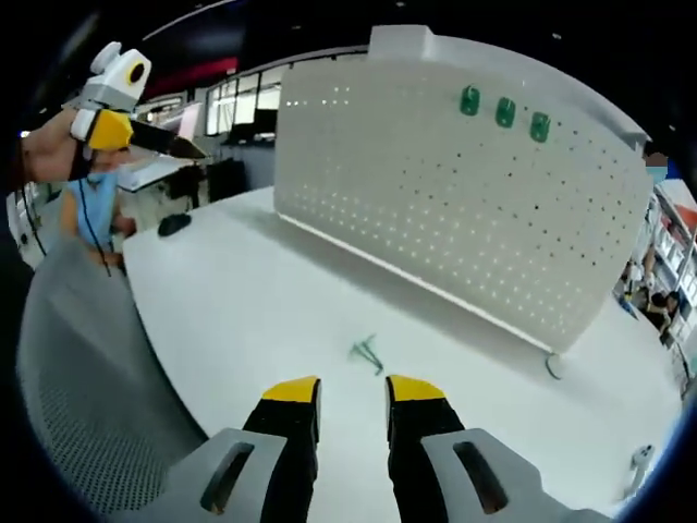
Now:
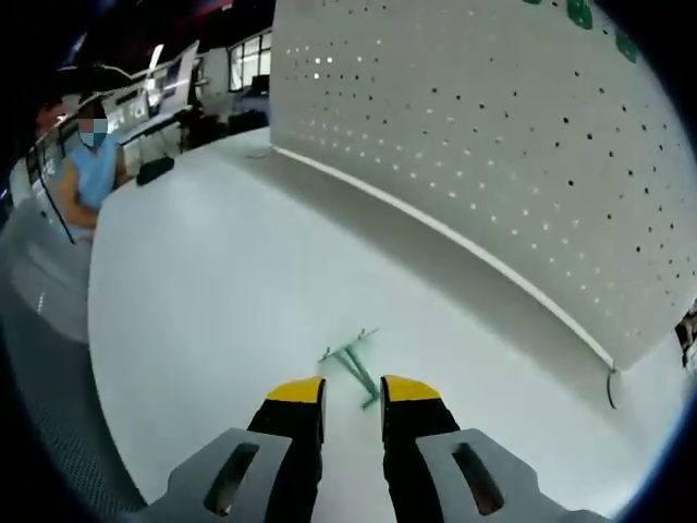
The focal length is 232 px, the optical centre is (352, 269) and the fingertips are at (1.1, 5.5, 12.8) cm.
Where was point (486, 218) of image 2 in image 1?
[449, 273]
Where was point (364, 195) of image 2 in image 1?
[356, 257]
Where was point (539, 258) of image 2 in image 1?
[486, 294]
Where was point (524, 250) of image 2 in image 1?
[476, 290]
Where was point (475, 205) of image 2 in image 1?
[442, 266]
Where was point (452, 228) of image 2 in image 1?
[424, 280]
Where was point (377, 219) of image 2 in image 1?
[370, 275]
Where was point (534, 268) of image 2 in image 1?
[483, 300]
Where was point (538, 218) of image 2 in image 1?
[484, 270]
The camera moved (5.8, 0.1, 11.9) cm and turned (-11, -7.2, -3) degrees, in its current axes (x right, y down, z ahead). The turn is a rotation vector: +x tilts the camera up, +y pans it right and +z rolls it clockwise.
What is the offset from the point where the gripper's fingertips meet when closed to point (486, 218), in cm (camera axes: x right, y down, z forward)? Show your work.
In image 1: (449, 273)
Lens distortion: too large to triangulate
Depth: about 20.6 cm
Right of the camera: about 13.8 cm
Down from the camera: about -5.3 cm
From the fingertips = (right, down, depth) - fingertips = (13.8, -5.3, 20.6) - (1.1, 5.5, 12.8) = (12.7, -10.8, 7.8) cm
Between the fingers? no
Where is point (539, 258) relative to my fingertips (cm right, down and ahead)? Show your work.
In image 1: (486, 294)
Lens distortion: too large to triangulate
Depth: about 17.9 cm
Right of the camera: about 19.1 cm
Down from the camera: about -1.1 cm
From the fingertips = (right, down, depth) - fingertips = (19.1, -1.1, 17.9) - (1.1, 5.5, 12.8) = (18.0, -6.6, 5.1) cm
Between the fingers? no
